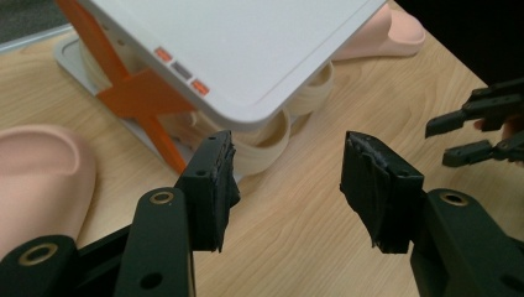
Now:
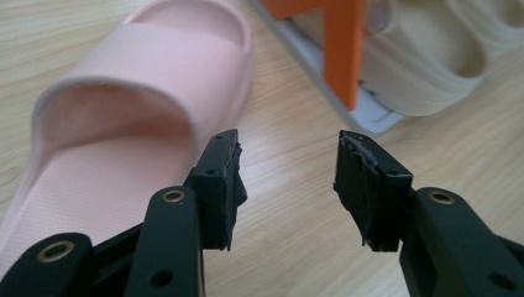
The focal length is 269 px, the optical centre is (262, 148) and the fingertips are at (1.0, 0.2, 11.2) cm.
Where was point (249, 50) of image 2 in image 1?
[77, 168]
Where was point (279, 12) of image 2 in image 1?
[122, 113]
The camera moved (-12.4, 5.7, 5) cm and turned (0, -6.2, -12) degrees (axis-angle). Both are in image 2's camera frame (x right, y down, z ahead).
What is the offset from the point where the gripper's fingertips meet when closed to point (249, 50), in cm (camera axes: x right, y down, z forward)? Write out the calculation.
Same point in image 1: (77, 168)
Lens distortion: small
Without the rotation = (77, 168) rotated by (0, 6.2, 12) degrees = (117, 133)
Parallax in x = 117 - 249 = -132 px
Pixels from centre = 117 - 262 = -145 px
Depth = (focal length · move right - pixels from centre · move ahead) / parallax = (269 · (-12.4) - (-145) · 5) / (-132) = (-3335.6 - (-725)) / (-132) = -2610.6 / (-132) = 19.8 cm
Right of the camera = (x - centre x) · depth / focal length = (249 - 262) · 19.8 / 269 = -1.0 cm
Down from the camera = (y - centre y) · depth / focal length = (50 - 148) · 19.8 / 269 = -7.2 cm
Offset = (right, down, depth) - fingertips = (-1.0, -7.2, 19.8) - (1.0, 0.2, 11.2) = (-2.0, -7.4, 8.6) cm
Would the fingertips close on that exact spot? no
